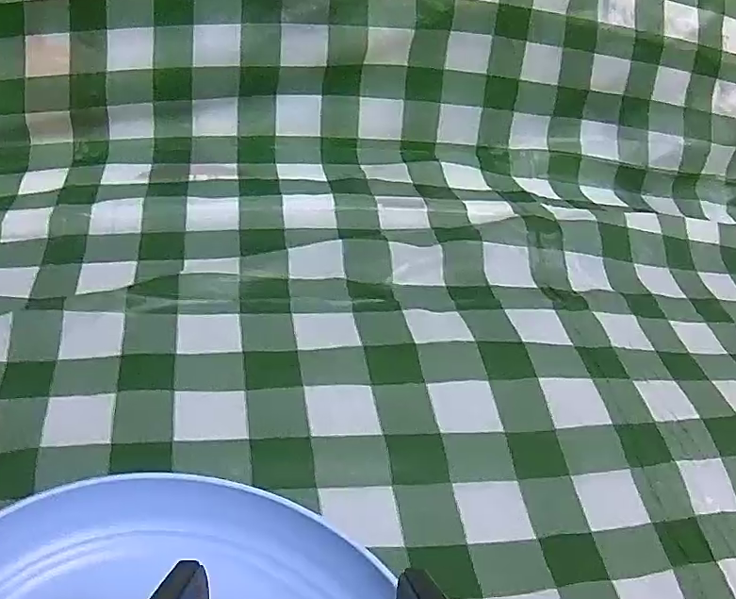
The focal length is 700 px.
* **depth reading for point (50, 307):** 359 mm
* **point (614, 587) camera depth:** 273 mm
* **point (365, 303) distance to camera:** 396 mm
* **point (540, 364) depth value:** 374 mm
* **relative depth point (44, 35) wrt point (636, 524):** 146 mm
